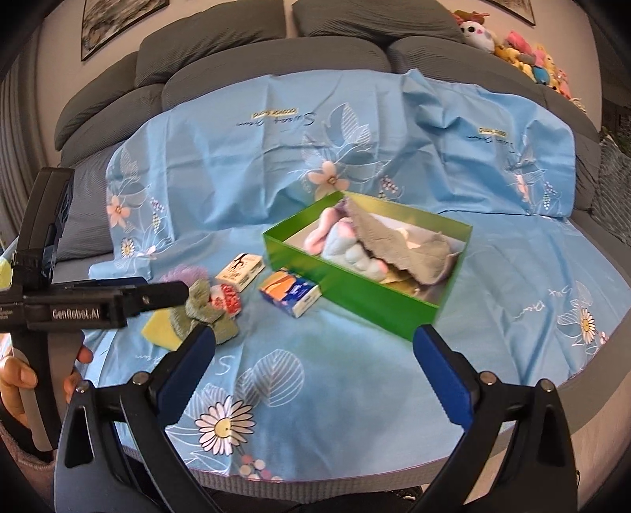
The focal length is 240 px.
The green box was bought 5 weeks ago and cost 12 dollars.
Is the spot at (266, 159) or the point located at (343, 243) the nearer one? Answer in a sentence.
Answer:
In the comparison between the spot at (266, 159) and the point located at (343, 243), the closer to the camera is the point located at (343, 243).
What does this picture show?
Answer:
It shows an open green box of soft items and a few small things on a blue floral sheet over a grey sofa, with gripper devices in the foreground.
Camera distance of the green cardboard box located at (355, 290), in cm? No need to be exact. Answer in a sentence.
Answer:
The distance from the camera to the green cardboard box located at (355, 290) is 28 cm.
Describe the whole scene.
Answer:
A grey sofa is covered with a light blue sheet printed with flowers, and an open green box holding soft, cloth-like items sits on it. Beside the box are two small packs and a little pile of soft items, with plush toys along the top of the sofa at the right. Black gripper jaws show at the bottom, and a hand holds another gripper device at the left.
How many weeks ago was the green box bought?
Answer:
The green box was bought 5 weeks ago.
In this picture, how far from the camera is the spot at (292, 72), in cm? No need to be exact. Answer in a sentence.
Answer:
Looking through the camera, the spot at (292, 72) is about 49 cm away.
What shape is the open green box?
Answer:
The green box is rectangular.
